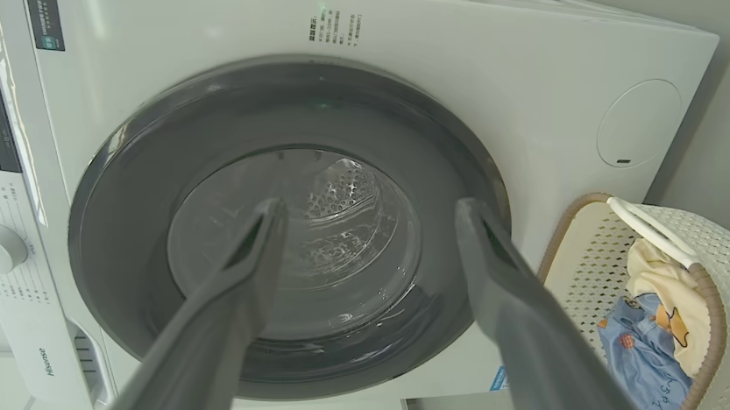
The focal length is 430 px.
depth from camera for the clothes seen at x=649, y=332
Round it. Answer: 46 centimetres
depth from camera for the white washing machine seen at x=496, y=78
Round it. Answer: 43 centimetres
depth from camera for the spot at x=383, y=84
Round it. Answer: 37 centimetres
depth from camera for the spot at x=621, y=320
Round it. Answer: 52 centimetres
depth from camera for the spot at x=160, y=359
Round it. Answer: 6 centimetres
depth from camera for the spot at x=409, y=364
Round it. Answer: 59 centimetres
